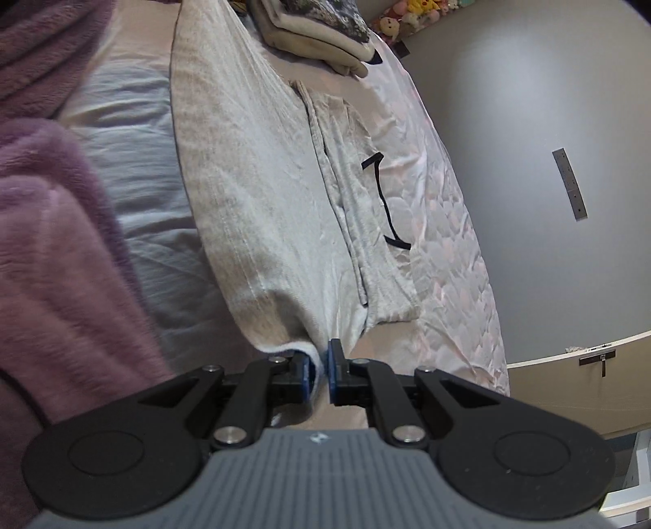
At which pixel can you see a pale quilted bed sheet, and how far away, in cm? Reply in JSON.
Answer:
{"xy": [447, 252], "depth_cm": 78.4}

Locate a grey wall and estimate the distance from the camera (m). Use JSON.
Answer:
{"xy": [529, 121], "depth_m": 1.341}

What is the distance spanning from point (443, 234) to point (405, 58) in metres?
1.764

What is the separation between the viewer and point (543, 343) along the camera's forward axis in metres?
1.491

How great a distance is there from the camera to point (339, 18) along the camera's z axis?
1.524 feet

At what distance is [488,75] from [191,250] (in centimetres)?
205.5

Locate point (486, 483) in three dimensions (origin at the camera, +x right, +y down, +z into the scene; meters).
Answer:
(0.029, 0.037, 0.038)

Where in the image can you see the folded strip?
[346,203]

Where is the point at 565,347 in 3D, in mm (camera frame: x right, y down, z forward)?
(1520, 466, 1384)

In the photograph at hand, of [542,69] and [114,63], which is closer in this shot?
[114,63]

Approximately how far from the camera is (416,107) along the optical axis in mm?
974

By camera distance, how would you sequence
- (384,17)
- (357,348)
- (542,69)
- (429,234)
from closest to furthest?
(357,348)
(429,234)
(542,69)
(384,17)

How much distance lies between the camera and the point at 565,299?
139.7 centimetres

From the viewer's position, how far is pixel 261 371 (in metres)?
0.088

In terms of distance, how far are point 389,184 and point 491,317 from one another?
0.708 m

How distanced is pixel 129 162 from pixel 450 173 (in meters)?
1.072

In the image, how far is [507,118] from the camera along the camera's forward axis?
4.659 feet

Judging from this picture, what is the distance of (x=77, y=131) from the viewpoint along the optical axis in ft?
0.705

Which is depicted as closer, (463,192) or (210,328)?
(210,328)

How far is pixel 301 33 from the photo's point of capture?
0.449m
